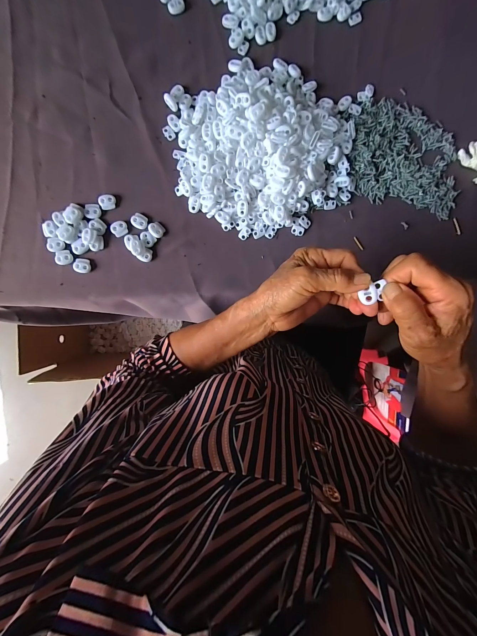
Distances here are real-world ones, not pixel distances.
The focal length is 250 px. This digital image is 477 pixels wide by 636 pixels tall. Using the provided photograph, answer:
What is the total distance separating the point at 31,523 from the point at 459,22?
732mm

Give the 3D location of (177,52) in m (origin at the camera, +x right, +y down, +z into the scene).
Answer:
(-0.083, -0.359, 0.346)

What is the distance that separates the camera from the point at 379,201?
1.263 feet

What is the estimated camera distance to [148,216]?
35.8 cm

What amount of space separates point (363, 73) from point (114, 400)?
21.61 inches

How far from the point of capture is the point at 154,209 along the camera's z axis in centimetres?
35.8

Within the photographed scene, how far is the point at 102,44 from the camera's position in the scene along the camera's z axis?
0.336 meters

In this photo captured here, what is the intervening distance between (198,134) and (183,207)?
94 mm

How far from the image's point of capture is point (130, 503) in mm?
148

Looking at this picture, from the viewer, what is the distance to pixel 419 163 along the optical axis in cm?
38.4

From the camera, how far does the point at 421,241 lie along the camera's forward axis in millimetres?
396

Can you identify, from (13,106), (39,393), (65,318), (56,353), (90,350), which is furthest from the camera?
(39,393)

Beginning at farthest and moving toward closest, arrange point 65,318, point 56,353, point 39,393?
point 39,393 > point 56,353 > point 65,318

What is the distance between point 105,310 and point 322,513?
1.232 feet

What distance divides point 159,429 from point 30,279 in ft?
1.013

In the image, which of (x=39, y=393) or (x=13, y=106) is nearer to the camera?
(x=13, y=106)

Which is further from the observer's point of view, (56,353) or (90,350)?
(90,350)

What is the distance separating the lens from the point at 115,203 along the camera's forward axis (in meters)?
0.351

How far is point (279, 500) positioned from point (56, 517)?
0.126m

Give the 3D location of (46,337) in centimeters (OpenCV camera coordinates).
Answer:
(-50.0, 5.1, 66.4)

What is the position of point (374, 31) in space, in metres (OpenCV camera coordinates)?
(0.198, -0.416, 0.371)

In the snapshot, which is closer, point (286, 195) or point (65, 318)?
point (286, 195)

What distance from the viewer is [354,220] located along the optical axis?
15.11 inches
